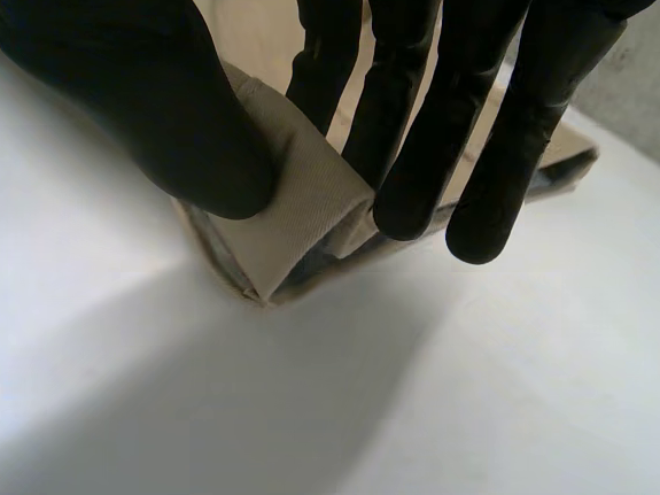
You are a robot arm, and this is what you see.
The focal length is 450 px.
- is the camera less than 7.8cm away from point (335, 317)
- No
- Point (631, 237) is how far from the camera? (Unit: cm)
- About 33cm
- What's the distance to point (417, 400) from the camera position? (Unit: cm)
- About 16cm
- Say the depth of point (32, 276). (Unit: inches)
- About 6in
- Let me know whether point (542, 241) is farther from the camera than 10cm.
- Yes
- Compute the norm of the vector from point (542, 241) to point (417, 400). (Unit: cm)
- About 16cm
